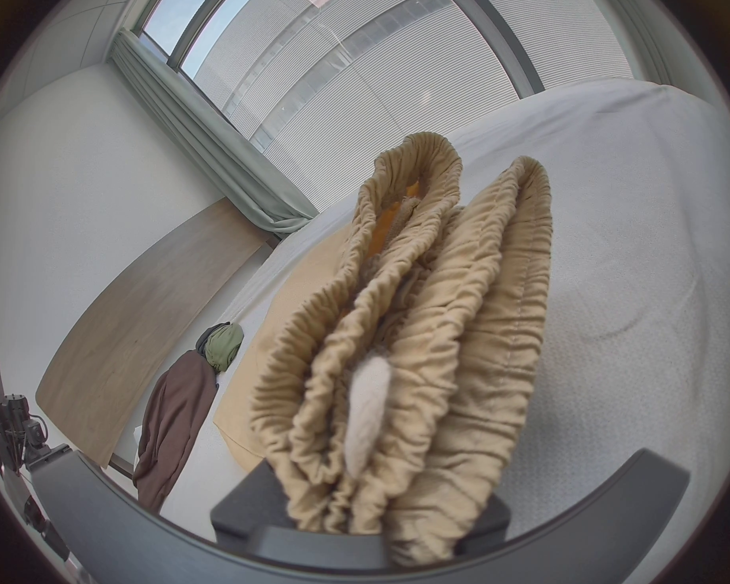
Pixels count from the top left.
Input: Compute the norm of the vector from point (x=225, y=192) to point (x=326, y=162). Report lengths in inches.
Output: 24.7 inches
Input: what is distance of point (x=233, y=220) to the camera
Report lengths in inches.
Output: 41.0 inches
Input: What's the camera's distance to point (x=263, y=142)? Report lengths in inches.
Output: 39.0 inches
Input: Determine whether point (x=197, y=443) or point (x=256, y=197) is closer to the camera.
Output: point (x=197, y=443)
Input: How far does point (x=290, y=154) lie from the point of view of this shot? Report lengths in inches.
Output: 40.4 inches
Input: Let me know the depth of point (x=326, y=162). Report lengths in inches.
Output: 40.5 inches
